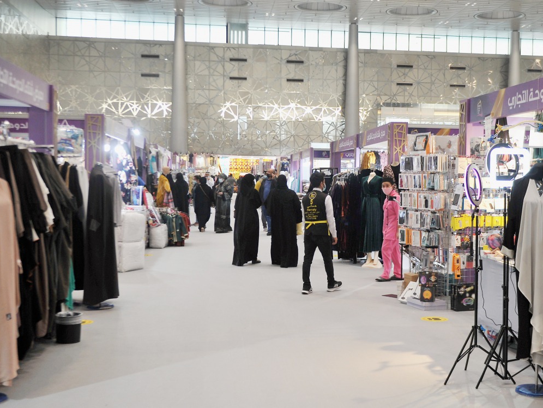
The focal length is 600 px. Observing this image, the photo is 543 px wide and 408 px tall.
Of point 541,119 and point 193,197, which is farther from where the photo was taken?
point 193,197

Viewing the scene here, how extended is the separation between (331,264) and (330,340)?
2170mm

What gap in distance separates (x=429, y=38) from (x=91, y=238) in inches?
977

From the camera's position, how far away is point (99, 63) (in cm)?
2591

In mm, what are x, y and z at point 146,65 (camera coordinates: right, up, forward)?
(-5452, 6011, 26114)

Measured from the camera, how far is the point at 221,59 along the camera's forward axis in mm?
26406

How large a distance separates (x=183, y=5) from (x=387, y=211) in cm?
1826

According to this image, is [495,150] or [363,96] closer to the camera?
[495,150]

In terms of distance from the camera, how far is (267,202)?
956cm

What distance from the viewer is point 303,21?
25679 mm

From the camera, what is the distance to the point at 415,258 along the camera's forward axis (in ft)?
23.2

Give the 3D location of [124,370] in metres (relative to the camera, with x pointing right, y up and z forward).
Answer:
(-1.03, -1.16, 4.19)

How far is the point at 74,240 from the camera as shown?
573 cm

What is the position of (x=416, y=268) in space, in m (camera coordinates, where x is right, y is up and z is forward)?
(1.74, -0.77, 7.16)

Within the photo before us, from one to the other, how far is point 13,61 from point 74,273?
16.7m

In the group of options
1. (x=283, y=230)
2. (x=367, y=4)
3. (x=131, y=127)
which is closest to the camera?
(x=283, y=230)

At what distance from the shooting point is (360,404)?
357cm

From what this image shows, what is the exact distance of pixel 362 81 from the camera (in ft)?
88.8

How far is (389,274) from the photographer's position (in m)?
8.06

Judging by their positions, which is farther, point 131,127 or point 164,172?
point 164,172

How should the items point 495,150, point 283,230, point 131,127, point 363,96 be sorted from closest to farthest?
point 495,150 → point 283,230 → point 131,127 → point 363,96

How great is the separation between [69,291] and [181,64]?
71.2 ft

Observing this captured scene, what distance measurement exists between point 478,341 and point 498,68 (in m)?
25.1
